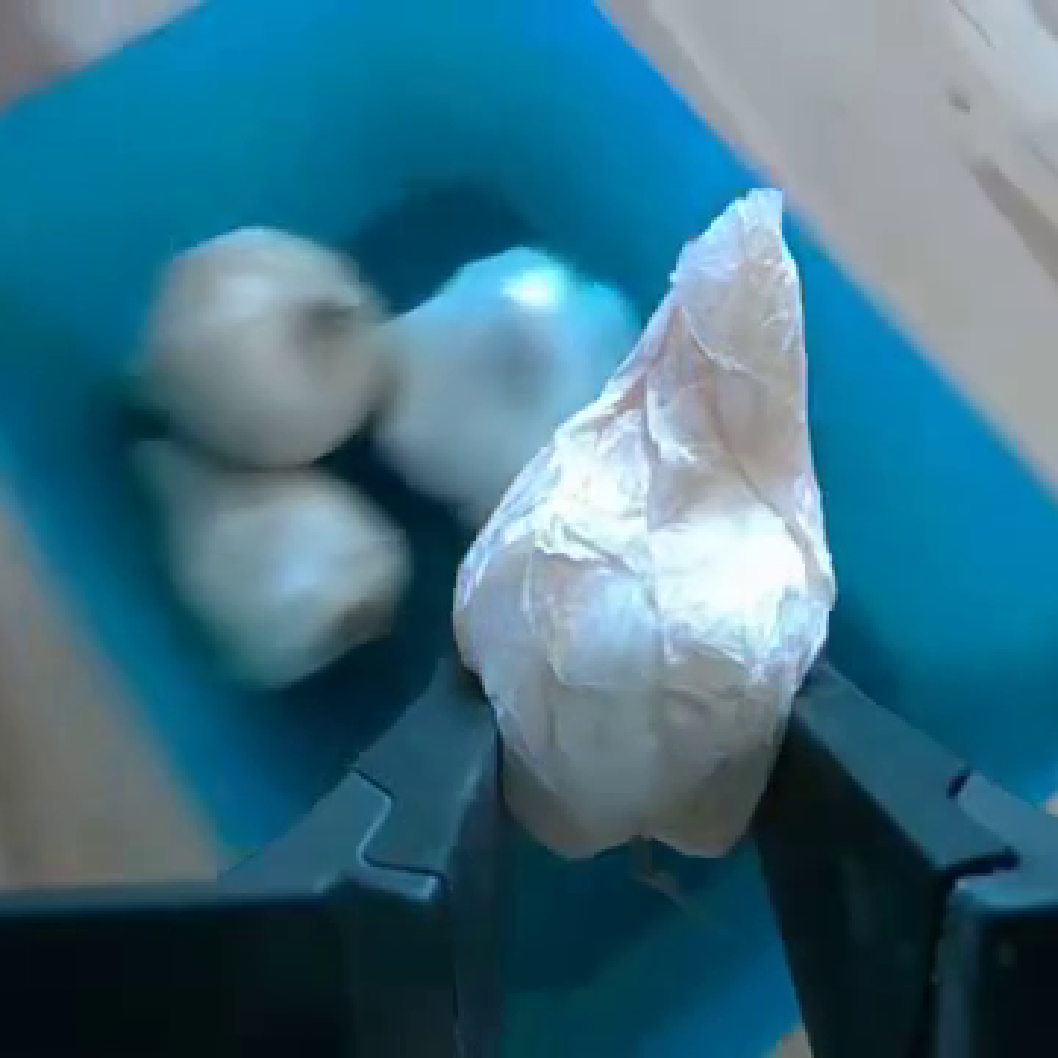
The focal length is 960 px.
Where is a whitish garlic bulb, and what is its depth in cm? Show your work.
Position in the image: (289, 556)
Opposite edges: (176, 586), (350, 489)
Apparent size = √((350 − 176)² + (586 − 489)²) = 199 px
Real size ≈ 3.5 cm
Depth = focal length × real size / apparent size = 960 × 3.5 / 199 = 16.9 cm
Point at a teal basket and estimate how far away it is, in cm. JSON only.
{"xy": [433, 130], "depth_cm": 21.1}
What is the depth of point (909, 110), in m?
0.240
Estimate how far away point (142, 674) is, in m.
0.138
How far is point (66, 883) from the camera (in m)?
0.185
